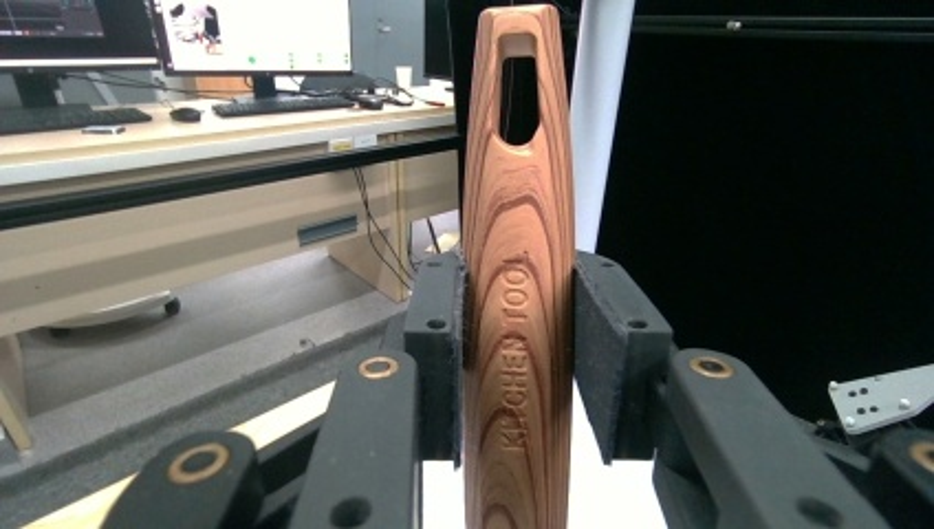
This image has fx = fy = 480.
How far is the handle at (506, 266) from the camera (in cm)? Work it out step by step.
Actual size ≈ 2.2 cm
Edges: (465, 266), (573, 266)
Apparent size = 573 − 465 = 108 px
Depth = focal length × actual size / apparent size = 480 × 2.2 / 108 = 9.8 cm
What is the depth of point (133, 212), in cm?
129.1
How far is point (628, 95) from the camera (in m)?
1.226
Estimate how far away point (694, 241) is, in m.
1.218
